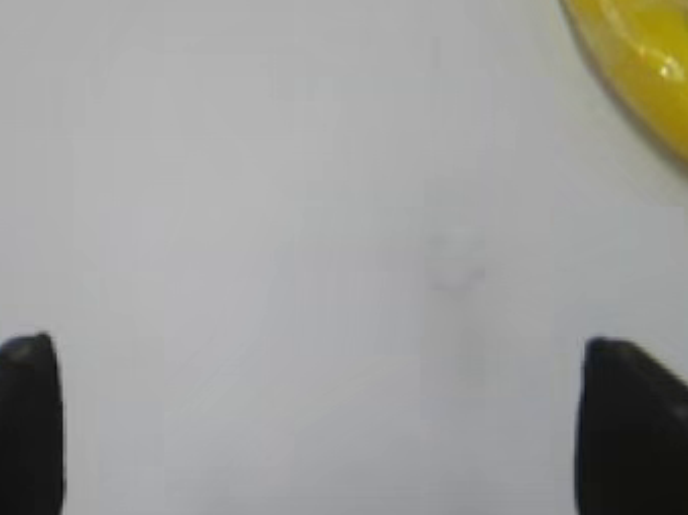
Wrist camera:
the depth at the surface at column 139, row 201?
[A] 0.57 metres
[B] 0.34 metres
[B] 0.34 metres

Find the depth of the banana at column 680, row 23.
[A] 0.73 metres
[B] 1.58 metres
[C] 3.45 metres
[D] 0.33 metres
[D] 0.33 metres

Tell me how far it is between the banana at column 680, row 23 and the surface at column 252, row 110.
[A] 0.09 metres
[B] 0.06 metres
[C] 0.15 metres
[C] 0.15 metres

Work out how far the surface at column 145, row 487 is from the camera's viewpoint.
[A] 0.32 metres
[B] 0.22 metres
[A] 0.32 metres

Which is closer to the camera if you compare the surface at column 477, row 102 and the surface at column 88, row 513?
[A] the surface at column 477, row 102
[B] the surface at column 88, row 513
[B] the surface at column 88, row 513

What depth does the camera see the surface at column 321, row 491 at?
[A] 0.32 metres
[B] 0.08 metres
[C] 0.16 metres
[A] 0.32 metres

How far does the surface at column 252, row 110 lie from the point of view of this shot?
[A] 0.15 metres
[B] 0.53 metres
[C] 0.23 metres
[D] 0.35 metres
[D] 0.35 metres

